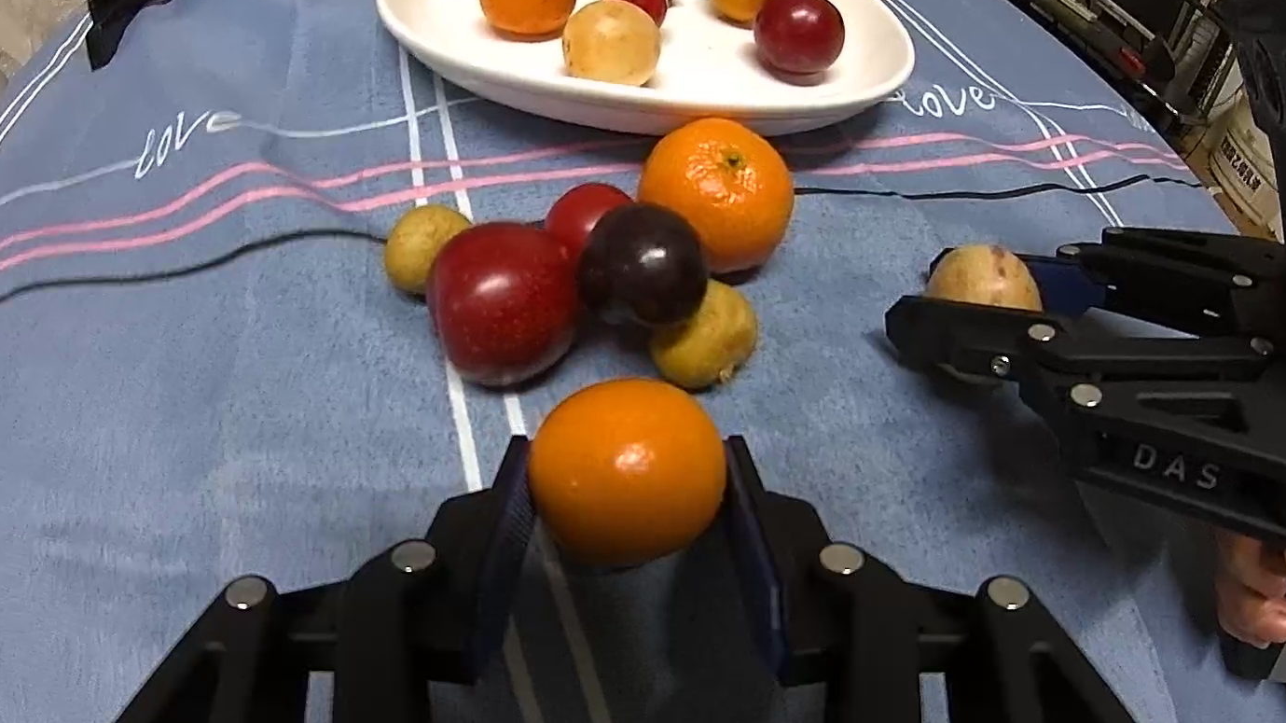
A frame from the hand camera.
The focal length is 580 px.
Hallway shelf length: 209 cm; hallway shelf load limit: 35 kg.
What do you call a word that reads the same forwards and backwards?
It is called a palindrome.
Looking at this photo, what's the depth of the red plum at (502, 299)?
That's 0.121 metres.
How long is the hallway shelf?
209 cm
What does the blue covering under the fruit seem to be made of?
It seems to be made of fabric.
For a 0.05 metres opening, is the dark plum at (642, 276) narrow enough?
Yep.
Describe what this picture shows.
Two black grippers hold round produce over a blue cloth, with more fruit and small potato-like items lying nearby and on a white plate.
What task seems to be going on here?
Grippers seem to be picking up fruit and other round produce, perhaps to move it onto the plate.
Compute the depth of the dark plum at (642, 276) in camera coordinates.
Estimated at 0.116 metres.
